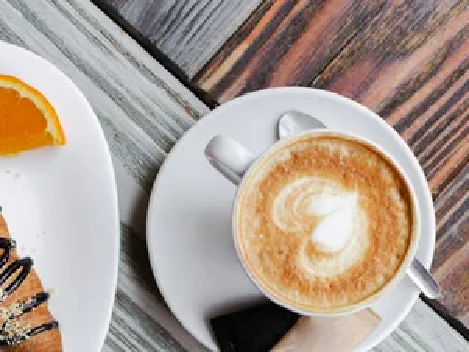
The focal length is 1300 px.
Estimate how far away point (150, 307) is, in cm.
70.0
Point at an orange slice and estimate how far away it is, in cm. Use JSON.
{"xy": [13, 114], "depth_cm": 66.6}
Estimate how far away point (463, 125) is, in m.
0.699
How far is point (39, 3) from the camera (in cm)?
69.4
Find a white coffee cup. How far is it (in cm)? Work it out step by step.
Location: (240, 175)
Endpoints: (211, 140), (401, 279)
Size in the image = √((401 - 211)² + (279 - 140)²) = 235 px
Actual size ≈ 11.4 cm
Depth = focal length · actual size / size in the image = 1300 · 11.4 / 235 = 63.1 cm
